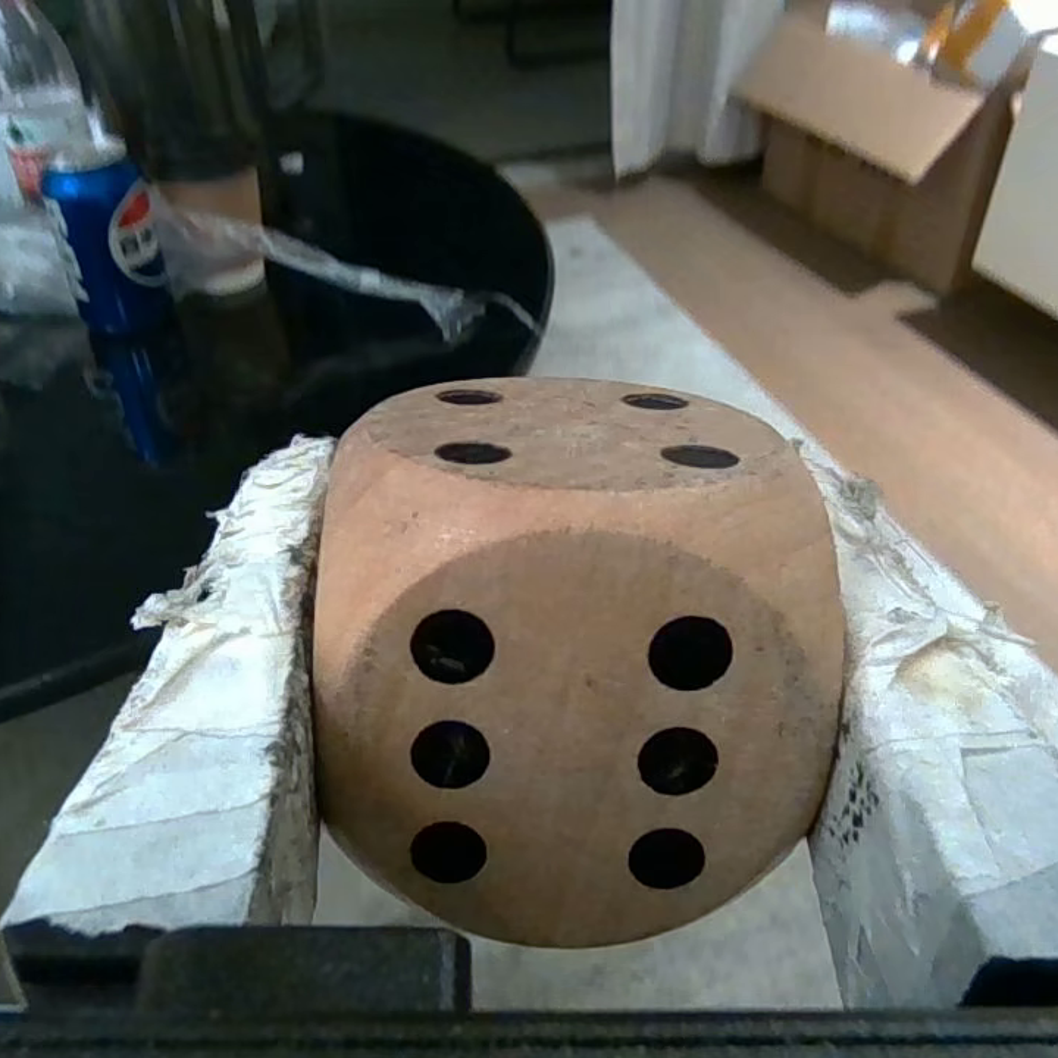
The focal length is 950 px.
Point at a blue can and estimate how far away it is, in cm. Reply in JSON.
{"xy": [96, 196], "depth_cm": 59.2}
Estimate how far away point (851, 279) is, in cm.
159.2
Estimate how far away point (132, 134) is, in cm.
73.0
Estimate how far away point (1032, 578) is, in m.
1.05
